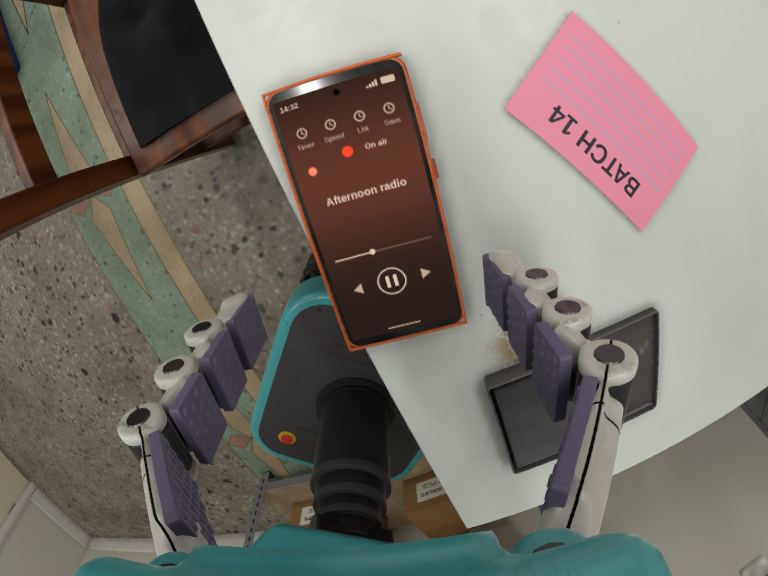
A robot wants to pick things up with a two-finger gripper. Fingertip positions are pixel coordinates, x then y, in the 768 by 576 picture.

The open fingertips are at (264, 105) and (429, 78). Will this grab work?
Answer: No

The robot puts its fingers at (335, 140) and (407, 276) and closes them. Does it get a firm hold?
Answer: No

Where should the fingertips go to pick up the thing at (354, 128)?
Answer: [[298, 233], [450, 192]]

